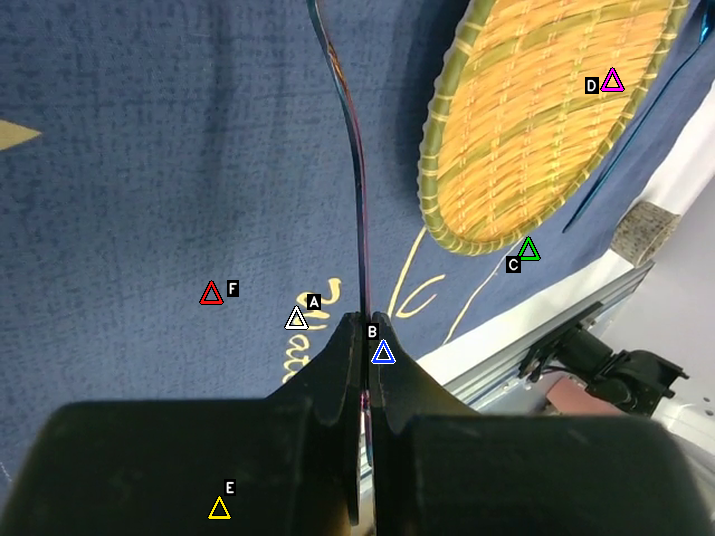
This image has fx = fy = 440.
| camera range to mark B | 107 mm |
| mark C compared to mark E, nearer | Mark E |
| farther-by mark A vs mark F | 45 mm |
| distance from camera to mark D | 237 mm |
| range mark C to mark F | 262 mm |
